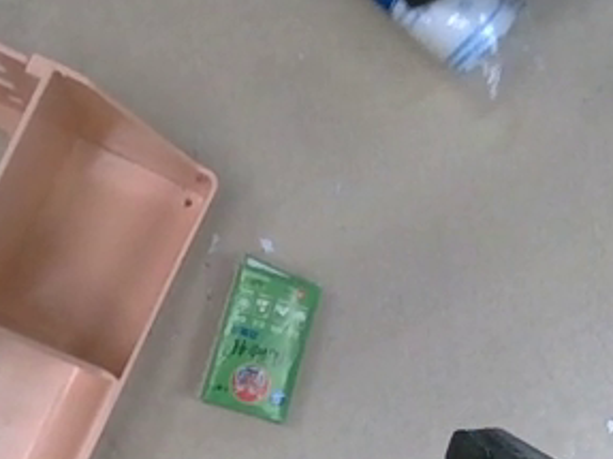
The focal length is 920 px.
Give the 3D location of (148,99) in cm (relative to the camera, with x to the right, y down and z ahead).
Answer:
(-6.6, -5.3, 37.8)

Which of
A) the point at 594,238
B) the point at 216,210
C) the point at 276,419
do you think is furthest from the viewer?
the point at 594,238

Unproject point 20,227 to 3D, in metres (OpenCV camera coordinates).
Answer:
(-0.107, -0.001, 0.337)

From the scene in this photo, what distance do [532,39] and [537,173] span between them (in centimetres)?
5.9

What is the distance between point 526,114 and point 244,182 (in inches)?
4.93

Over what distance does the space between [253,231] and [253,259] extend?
22 millimetres

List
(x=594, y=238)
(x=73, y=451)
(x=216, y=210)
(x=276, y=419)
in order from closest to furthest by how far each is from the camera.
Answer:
1. (x=73, y=451)
2. (x=276, y=419)
3. (x=216, y=210)
4. (x=594, y=238)

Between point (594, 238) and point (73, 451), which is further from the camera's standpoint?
point (594, 238)

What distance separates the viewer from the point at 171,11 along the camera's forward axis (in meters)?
0.385

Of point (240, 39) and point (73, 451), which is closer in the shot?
point (73, 451)

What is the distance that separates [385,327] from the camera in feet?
1.255

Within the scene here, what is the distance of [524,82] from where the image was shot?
407 mm

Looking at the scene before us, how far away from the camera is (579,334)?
39.6 cm

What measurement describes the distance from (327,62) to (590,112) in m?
0.116

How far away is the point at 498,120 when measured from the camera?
0.403 m

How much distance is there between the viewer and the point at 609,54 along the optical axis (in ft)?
1.362

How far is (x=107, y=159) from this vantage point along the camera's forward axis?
0.368m

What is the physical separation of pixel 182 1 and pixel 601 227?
0.661ft

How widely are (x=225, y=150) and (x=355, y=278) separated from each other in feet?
0.247

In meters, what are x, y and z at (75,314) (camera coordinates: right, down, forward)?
(-0.092, 0.034, 0.359)

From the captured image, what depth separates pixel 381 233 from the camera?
0.388 meters

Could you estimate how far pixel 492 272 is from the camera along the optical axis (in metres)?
0.393

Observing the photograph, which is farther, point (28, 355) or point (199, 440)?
point (199, 440)
